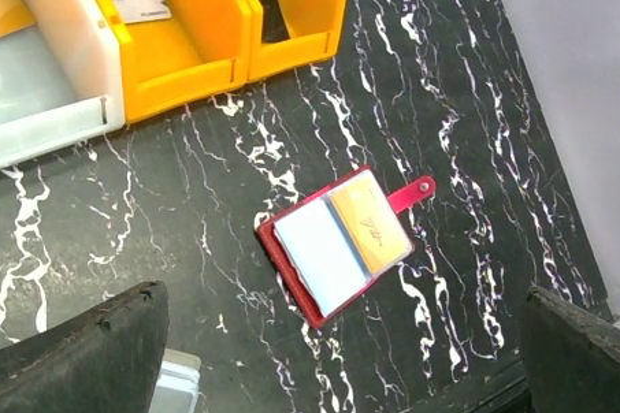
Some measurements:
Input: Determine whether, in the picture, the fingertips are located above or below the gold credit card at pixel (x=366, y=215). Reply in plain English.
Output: In the picture, the fingertips are below the gold credit card at pixel (x=366, y=215).
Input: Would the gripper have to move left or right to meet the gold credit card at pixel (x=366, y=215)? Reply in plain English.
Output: Right, as far as I can tell.
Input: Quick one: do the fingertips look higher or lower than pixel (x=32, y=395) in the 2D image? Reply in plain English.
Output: The fingertips are higher in the 2D image.
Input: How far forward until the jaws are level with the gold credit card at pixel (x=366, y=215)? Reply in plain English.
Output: 29.5 cm or so.
